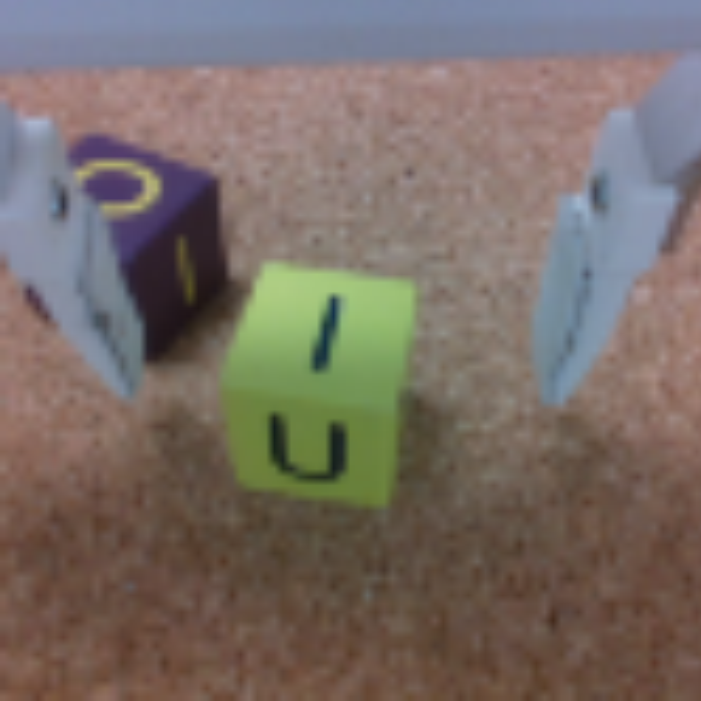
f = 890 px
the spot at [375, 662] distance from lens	18cm
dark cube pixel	[164, 249]
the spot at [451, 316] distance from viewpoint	24cm
